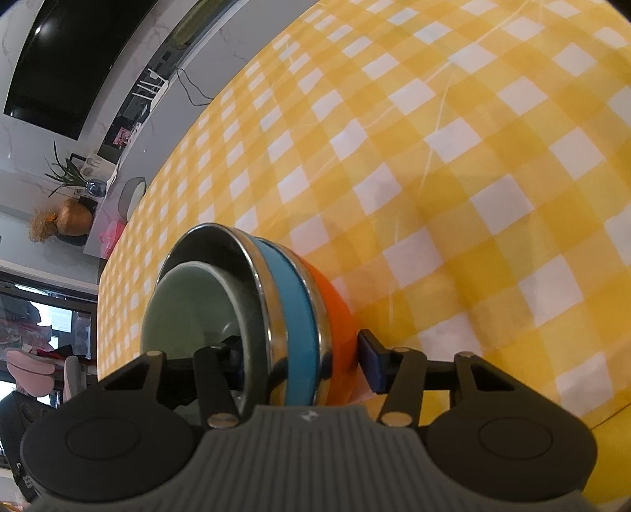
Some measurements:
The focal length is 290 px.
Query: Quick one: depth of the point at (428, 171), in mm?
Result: approximately 150 millimetres
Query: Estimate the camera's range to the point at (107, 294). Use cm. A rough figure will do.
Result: approximately 54 centimetres
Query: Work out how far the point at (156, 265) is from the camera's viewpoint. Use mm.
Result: approximately 362 millimetres
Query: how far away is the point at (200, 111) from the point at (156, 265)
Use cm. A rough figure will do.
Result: approximately 133 centimetres
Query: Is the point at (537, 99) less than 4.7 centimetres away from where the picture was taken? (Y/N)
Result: N
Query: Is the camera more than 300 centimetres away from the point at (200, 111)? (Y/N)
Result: N
